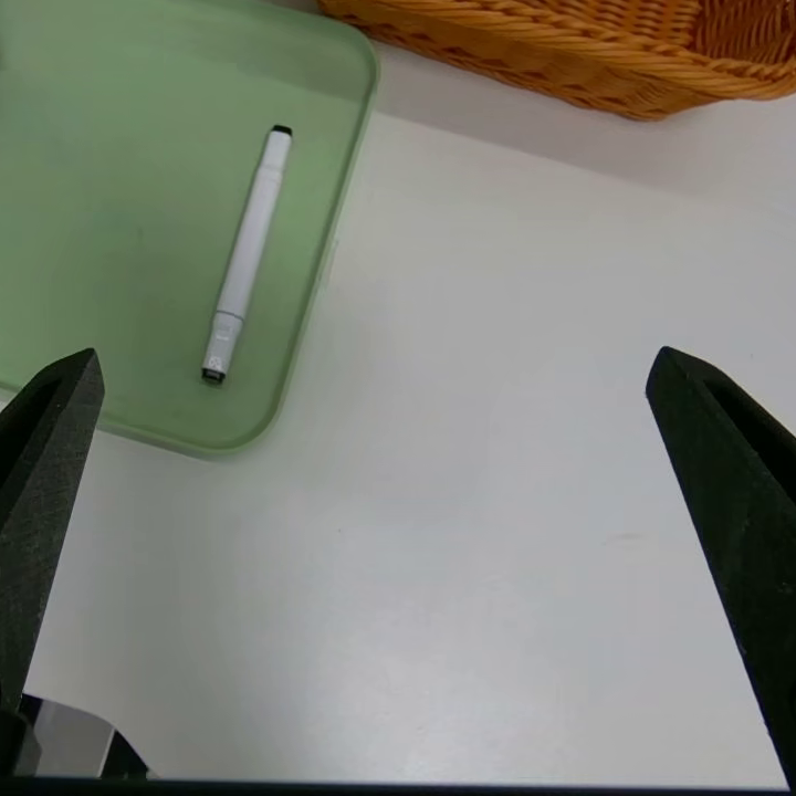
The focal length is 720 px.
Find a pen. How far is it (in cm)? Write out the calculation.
Position in the image: (233, 300)
Edge pixels: (210, 383), (284, 127)
Size in the image = sqrt((284 - 210)^2 + (383 - 127)^2) = 266 px
True size ≈ 15.4 cm
Distance = focal length * true size / size in the image = 720 * 15.4 / 266 = 41.7 cm
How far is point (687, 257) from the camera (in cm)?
42.0
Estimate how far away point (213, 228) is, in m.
0.412
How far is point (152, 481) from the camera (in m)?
0.387
